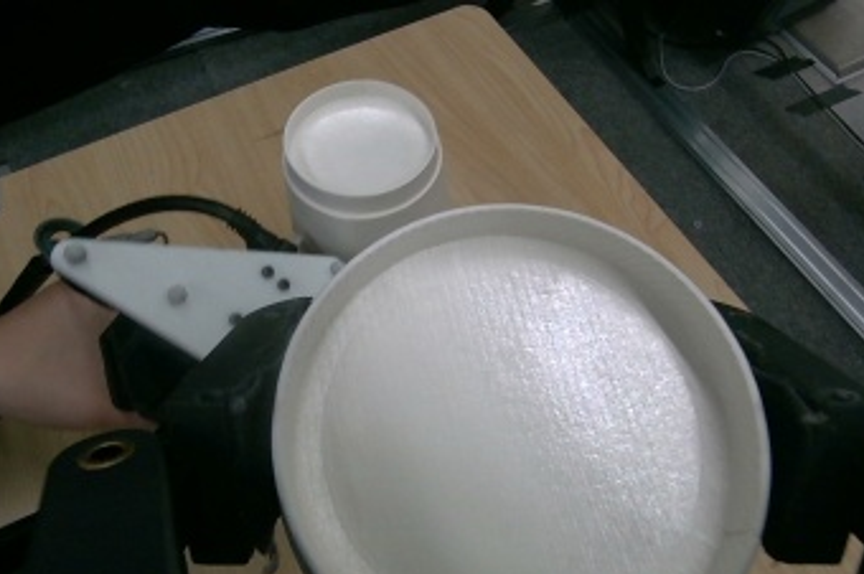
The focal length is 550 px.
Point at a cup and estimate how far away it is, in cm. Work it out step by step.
Pixel: (364, 181)
Opposite edges: (285, 180), (441, 154)
Span in pixels = sqrt((441 - 285)^2 + (180 - 154)^2) = 158 px
Actual span ≈ 6.2 cm
Depth = focal length * actual span / span in pixels = 550 * 6.2 / 158 = 21.6 cm
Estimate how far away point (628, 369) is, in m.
0.079
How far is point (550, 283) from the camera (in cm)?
8.3
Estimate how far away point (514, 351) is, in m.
0.079
